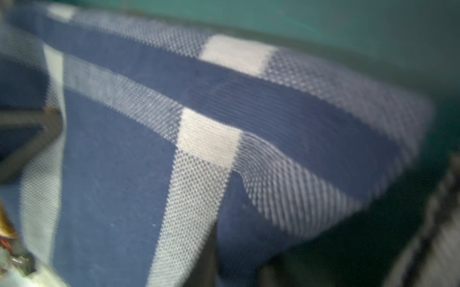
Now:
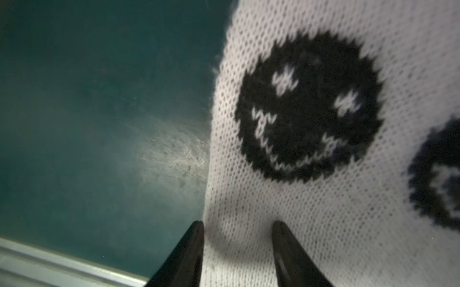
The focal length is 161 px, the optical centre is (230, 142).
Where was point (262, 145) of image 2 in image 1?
moved
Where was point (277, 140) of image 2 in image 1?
moved
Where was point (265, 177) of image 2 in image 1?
moved
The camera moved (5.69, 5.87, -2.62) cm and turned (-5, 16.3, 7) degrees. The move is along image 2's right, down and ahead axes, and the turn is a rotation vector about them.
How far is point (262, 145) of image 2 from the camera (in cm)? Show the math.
In image 1: it moved, so can't triangulate
Depth ≈ 8.6 cm
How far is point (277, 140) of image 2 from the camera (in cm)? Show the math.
In image 1: it moved, so can't triangulate
Depth ≈ 8.4 cm
